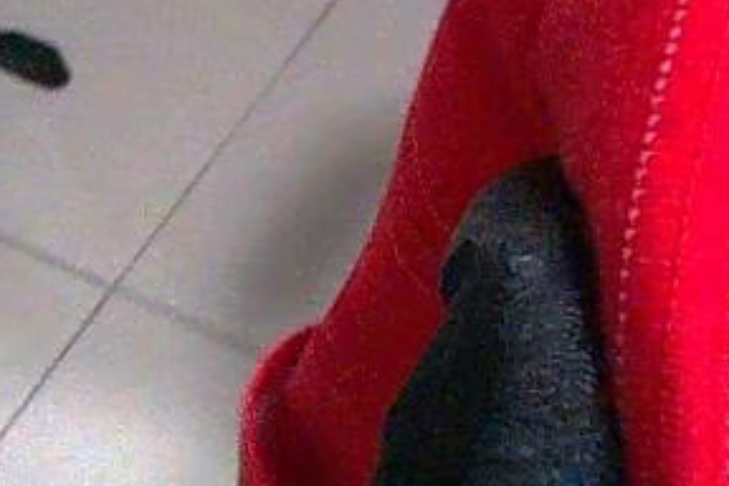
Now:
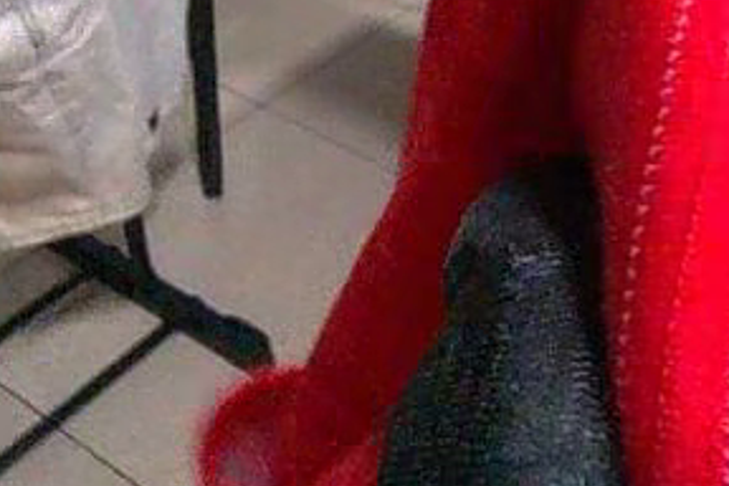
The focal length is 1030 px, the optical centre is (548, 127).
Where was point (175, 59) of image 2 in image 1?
out of view
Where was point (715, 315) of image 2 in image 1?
on the gripper
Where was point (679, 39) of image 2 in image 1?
moved
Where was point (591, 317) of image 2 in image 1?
on the gripper
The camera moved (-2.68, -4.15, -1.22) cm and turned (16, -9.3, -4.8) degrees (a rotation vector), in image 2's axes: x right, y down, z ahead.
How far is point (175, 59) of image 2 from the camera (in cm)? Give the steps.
Same point in image 1: out of view, so can't triangulate
Estimated depth ≈ 104.2 cm
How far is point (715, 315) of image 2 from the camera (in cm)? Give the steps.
Same point in image 1: it moves with the camera, so can't triangulate
Estimated depth ≈ 5.8 cm
